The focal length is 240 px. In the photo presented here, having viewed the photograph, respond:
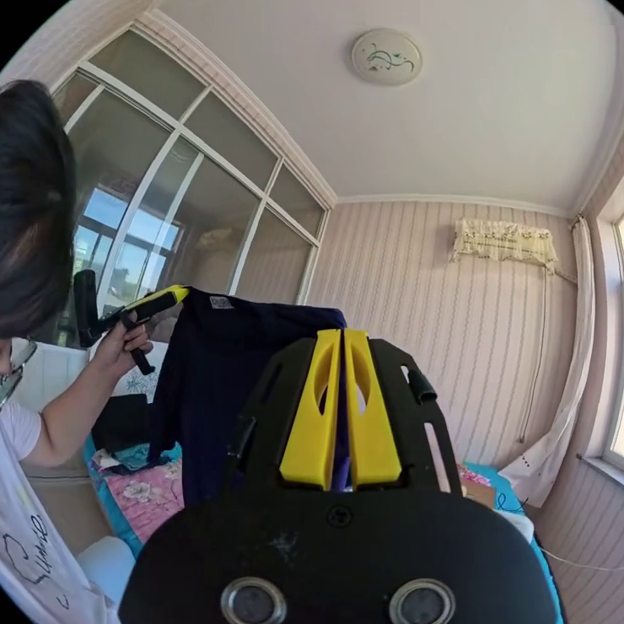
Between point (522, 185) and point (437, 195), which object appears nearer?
point (522, 185)

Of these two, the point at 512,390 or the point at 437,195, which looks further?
the point at 437,195

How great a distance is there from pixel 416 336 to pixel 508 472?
1427 millimetres

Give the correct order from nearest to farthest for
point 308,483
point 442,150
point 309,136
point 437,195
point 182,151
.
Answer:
point 308,483 < point 182,151 < point 442,150 < point 309,136 < point 437,195

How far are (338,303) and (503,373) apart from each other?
1.706 m

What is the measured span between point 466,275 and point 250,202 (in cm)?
198.7

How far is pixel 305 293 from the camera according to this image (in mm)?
2660

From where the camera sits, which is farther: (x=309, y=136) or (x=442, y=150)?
(x=309, y=136)

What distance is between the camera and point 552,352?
4.171 feet

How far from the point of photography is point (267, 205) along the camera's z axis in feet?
6.462

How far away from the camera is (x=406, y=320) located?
80.72 inches

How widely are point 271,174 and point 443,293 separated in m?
1.868

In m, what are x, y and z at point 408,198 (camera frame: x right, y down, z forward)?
(0.987, -1.222, 2.214)

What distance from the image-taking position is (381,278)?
225.5 centimetres

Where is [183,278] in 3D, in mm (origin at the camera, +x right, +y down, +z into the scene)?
(-935, -249, 1589)

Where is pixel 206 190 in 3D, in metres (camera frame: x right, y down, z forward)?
(-0.777, -0.871, 1.516)

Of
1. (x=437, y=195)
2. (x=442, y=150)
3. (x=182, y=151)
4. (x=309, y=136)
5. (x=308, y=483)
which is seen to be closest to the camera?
(x=308, y=483)

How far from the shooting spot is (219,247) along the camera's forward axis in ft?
5.784

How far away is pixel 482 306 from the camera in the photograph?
171.1cm

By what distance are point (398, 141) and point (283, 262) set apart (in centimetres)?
157.5

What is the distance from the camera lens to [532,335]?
141.4cm

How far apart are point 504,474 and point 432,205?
8.432ft

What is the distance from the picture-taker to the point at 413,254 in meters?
2.132
